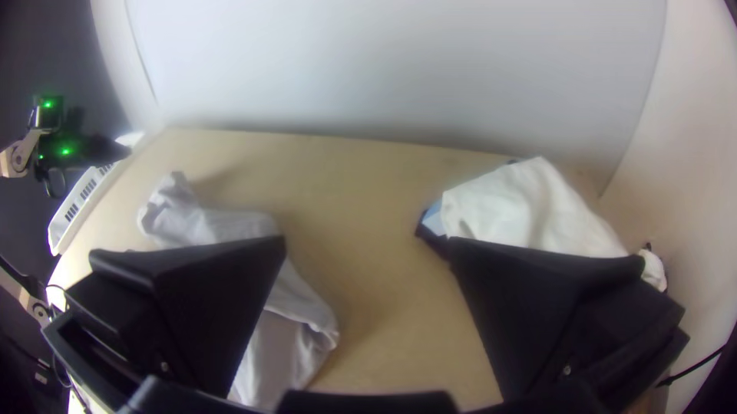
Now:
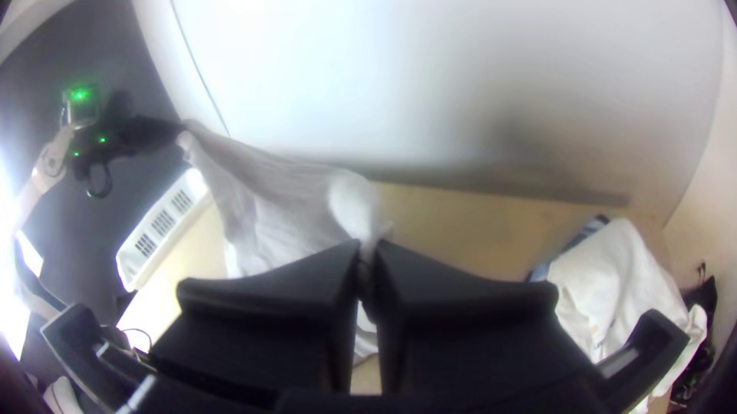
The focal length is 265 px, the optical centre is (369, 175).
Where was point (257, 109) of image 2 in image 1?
[182, 75]
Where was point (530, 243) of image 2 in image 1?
[430, 184]
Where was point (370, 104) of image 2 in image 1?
[281, 63]
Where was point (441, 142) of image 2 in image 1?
[348, 100]
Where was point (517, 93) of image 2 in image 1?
[423, 46]
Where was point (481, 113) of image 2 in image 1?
[387, 68]
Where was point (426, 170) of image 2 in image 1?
[335, 130]
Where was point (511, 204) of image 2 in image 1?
[411, 149]
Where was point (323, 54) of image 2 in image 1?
[243, 16]
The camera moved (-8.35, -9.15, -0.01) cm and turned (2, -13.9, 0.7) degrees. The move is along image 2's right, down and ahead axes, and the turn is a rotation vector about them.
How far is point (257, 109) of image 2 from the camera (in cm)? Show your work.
In image 1: (182, 75)
Lens distortion: too large to triangulate
Depth by eye ≈ 94.3 cm
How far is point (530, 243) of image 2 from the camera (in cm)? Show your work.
In image 1: (430, 184)
Lens distortion: too large to triangulate
Depth by eye ≈ 38.7 cm
